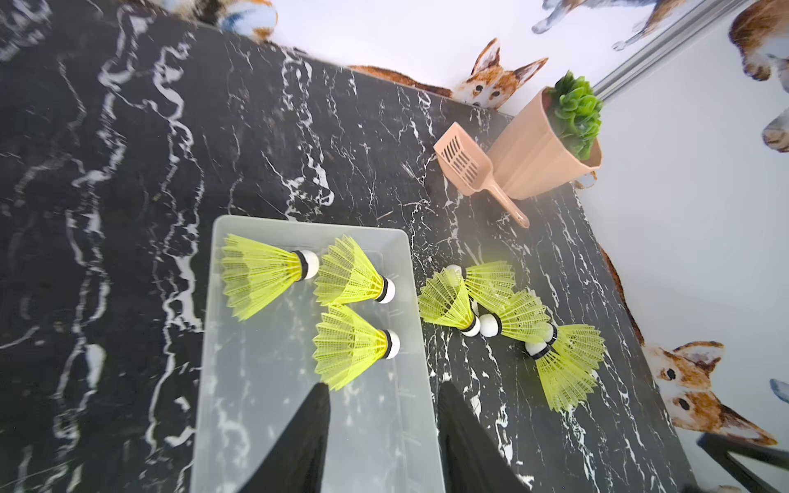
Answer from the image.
Q: Which vertical edge of the frame is not the closest one to the neon yellow plastic shuttlecock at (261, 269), left or right? Format: JSON
A: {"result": "right"}
Q: If the image centre were the origin and the x-axis pointed right, would the neon yellow plastic shuttlecock's x value be positive or negative? Format: JSON
A: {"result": "negative"}
